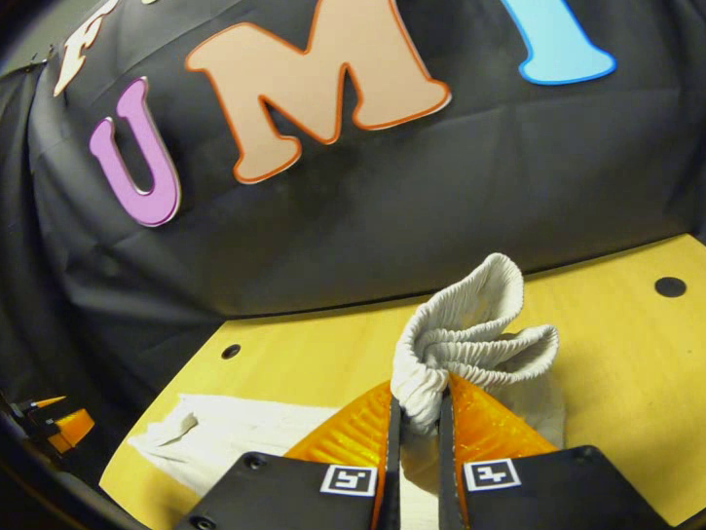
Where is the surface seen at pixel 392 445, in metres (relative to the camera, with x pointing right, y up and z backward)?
(0.010, -0.070, -0.089)

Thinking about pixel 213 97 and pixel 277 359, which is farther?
pixel 277 359

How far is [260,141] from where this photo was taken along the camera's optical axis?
43.9cm

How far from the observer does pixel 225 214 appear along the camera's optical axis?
51.4 centimetres

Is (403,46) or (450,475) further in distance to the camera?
(403,46)

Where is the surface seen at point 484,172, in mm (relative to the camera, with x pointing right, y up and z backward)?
(204, 166, -441)

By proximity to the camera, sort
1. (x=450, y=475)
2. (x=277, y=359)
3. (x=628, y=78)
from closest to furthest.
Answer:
(x=450, y=475), (x=628, y=78), (x=277, y=359)

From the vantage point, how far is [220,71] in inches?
14.71

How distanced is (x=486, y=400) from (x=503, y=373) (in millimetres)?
48

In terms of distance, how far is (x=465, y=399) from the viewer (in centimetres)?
11.3

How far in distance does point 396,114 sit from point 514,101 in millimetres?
184

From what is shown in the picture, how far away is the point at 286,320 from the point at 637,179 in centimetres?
83.9

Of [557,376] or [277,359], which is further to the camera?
[277,359]

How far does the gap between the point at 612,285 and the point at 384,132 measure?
19.37 inches

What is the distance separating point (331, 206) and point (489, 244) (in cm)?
28.4

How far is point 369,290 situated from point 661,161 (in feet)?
2.13

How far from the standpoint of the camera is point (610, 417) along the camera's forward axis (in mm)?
221

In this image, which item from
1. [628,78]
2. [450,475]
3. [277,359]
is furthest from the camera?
[277,359]

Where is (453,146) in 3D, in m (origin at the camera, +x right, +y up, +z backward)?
(0.149, 0.207, -0.428)

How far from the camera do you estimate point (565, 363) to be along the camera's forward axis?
0.33 metres

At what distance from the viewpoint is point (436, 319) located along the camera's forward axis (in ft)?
0.55

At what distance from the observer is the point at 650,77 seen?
0.25 metres

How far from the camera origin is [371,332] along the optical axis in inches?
23.07
